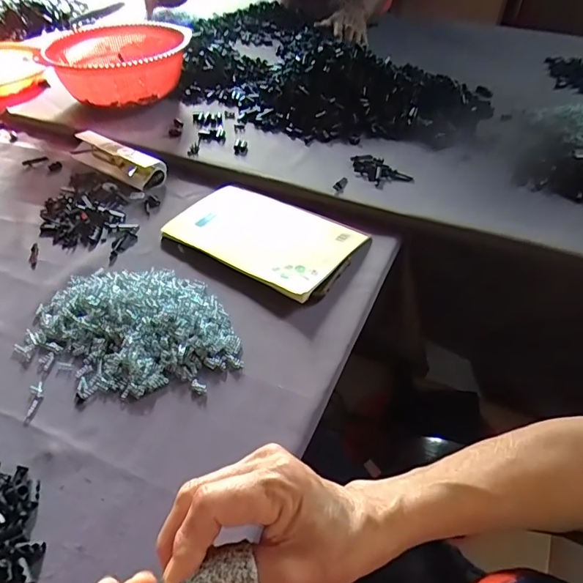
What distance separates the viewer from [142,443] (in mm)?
365

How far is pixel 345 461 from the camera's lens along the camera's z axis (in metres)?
0.710

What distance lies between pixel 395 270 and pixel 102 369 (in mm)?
398

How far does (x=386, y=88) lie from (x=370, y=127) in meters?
0.091

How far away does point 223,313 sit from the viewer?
1.506 feet

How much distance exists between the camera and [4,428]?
373mm

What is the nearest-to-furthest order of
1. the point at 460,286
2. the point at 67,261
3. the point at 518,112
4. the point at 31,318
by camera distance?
the point at 31,318 → the point at 67,261 → the point at 460,286 → the point at 518,112

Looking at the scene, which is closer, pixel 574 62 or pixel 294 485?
pixel 294 485

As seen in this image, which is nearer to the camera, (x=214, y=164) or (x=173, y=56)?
(x=214, y=164)

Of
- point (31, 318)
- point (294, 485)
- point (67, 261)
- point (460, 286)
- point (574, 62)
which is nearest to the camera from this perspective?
point (294, 485)

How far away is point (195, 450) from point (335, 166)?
42.3 centimetres

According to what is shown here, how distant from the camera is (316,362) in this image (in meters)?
0.419

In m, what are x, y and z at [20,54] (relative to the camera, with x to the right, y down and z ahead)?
(-0.583, -0.510, 0.992)

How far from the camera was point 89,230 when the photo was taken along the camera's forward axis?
562mm

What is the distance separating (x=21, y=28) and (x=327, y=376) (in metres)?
1.196

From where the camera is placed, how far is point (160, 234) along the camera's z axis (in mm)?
555

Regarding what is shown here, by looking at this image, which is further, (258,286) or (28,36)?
(28,36)

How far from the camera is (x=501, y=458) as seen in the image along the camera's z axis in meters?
0.305

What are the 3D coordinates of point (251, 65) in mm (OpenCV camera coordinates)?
(-79, -446, 908)

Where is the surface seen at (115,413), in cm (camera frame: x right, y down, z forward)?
(-14.7, 10.2, 38.4)

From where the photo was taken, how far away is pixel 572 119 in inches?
29.59

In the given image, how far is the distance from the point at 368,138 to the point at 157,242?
1.181ft

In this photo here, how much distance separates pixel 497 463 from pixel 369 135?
1.766 feet
